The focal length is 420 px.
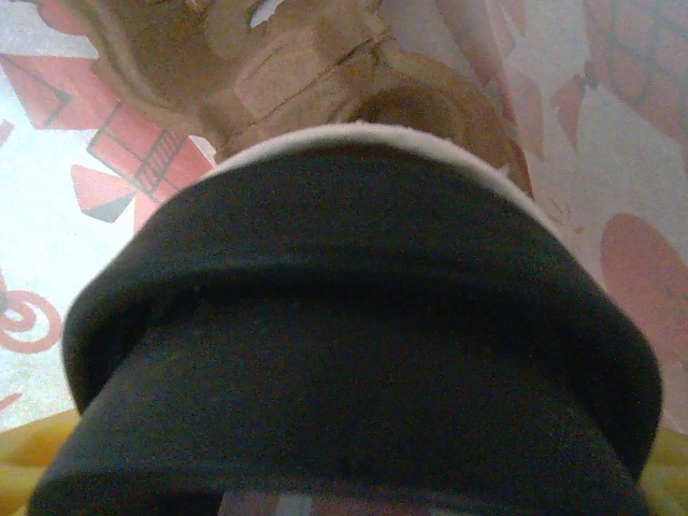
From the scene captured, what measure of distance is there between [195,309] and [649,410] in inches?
2.88

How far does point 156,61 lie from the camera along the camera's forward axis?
0.519 feet

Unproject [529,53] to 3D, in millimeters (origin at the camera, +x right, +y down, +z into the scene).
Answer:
(74, -81, 165)

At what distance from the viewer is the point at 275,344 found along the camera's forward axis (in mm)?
51

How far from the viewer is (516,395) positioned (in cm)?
5.2

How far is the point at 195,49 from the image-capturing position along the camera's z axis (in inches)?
6.64

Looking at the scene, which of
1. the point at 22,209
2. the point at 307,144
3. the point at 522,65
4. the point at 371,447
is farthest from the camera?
the point at 22,209

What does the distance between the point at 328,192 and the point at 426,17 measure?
0.440 feet

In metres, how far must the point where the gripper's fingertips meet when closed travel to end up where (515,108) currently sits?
0.14

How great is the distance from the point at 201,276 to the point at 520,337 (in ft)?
0.15

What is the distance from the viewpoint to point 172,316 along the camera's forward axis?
2.45 inches

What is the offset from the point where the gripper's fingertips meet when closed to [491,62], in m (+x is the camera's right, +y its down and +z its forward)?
(0.059, -0.112, 0.074)

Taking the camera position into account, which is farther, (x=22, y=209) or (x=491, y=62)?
(x=22, y=209)

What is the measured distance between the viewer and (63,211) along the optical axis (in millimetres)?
214

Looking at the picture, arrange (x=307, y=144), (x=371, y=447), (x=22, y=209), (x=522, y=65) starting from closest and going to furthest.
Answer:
(x=371, y=447), (x=307, y=144), (x=522, y=65), (x=22, y=209)

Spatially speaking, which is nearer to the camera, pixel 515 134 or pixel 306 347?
pixel 306 347

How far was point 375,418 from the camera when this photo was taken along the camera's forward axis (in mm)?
46

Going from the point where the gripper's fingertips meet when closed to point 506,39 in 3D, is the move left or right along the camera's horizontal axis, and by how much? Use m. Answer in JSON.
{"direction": "right", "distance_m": 0.063}

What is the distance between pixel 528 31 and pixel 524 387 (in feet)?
0.51

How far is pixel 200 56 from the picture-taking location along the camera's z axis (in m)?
0.17

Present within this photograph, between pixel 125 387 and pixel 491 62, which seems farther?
pixel 491 62

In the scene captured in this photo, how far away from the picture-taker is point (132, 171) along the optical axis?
0.20 metres

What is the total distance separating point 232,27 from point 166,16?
0.03m

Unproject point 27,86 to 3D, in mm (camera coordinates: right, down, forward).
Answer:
(-139, -76, 186)

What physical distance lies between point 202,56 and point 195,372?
0.16 metres

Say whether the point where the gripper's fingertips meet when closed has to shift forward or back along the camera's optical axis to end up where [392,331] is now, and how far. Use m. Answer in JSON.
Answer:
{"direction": "back", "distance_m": 0.041}

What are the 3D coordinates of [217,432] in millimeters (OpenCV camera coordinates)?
(-14, 19, 46)
